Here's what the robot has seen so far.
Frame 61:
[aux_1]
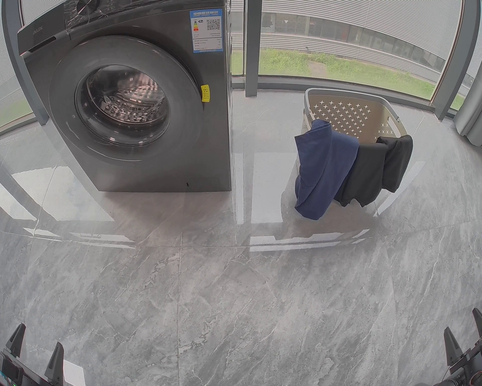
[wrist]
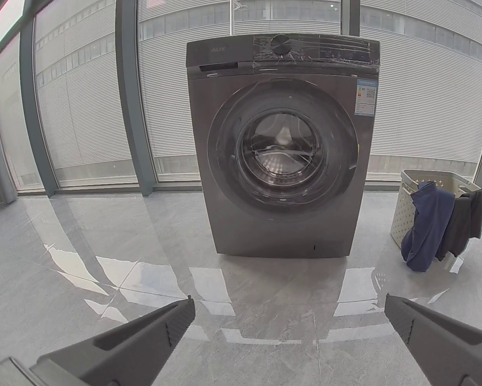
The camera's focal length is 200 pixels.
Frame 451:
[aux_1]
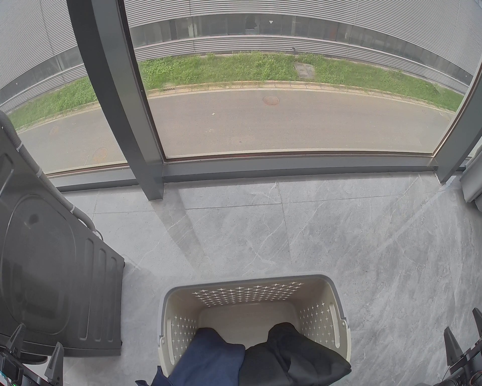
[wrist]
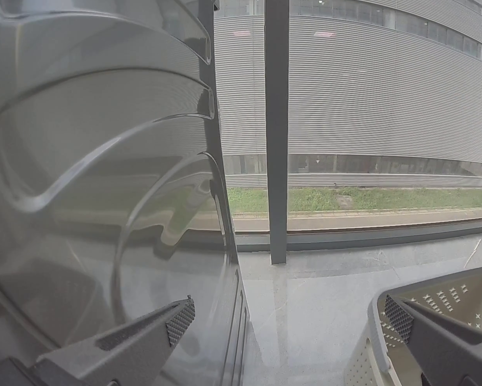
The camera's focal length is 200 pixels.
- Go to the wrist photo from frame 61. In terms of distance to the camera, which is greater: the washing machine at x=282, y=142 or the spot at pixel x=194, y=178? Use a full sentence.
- Ranking the washing machine at x=282, y=142 and the spot at pixel x=194, y=178 by depth, the farther comes out as the spot at pixel x=194, y=178.
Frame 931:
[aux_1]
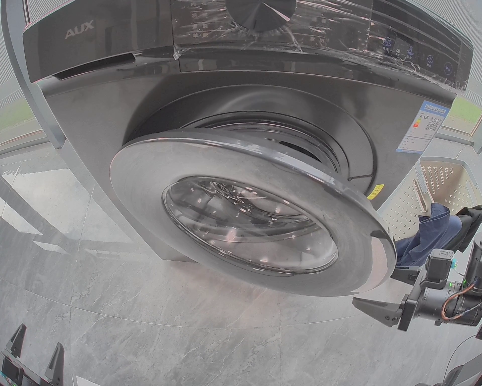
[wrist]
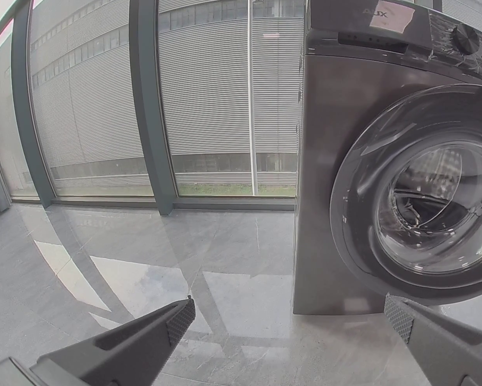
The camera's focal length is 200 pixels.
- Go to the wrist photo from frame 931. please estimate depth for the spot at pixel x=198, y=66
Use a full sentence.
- Seen from the camera, the spot at pixel x=198, y=66 lies at a depth of 39.4 in.
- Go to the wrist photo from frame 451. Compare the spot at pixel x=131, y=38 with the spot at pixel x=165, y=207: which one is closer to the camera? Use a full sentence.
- Between the spot at pixel x=131, y=38 and the spot at pixel x=165, y=207, the one that comes first in depth is the spot at pixel x=131, y=38.
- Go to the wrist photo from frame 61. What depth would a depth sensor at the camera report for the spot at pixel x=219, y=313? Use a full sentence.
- Along the camera's viewing axis, the spot at pixel x=219, y=313 is 25.5 in out.
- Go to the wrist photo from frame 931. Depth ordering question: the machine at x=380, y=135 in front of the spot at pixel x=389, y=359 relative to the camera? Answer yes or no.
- Yes.
